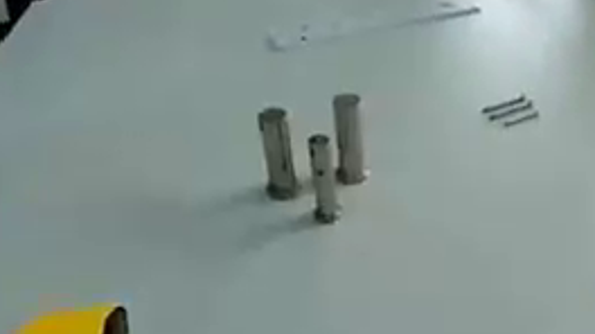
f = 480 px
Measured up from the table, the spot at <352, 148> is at 3.0 cm.
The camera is 22.9 cm above the table.
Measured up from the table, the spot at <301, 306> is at 0.0 cm.
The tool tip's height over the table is 11.9 cm.
